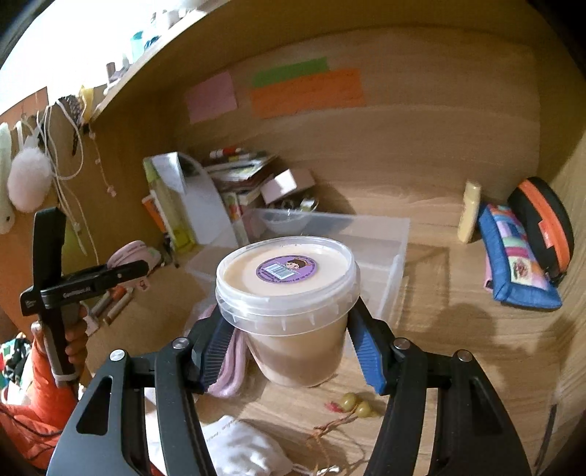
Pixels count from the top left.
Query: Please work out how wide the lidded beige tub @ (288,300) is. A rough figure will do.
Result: The lidded beige tub @ (288,300) is roughly 5 centimetres across.
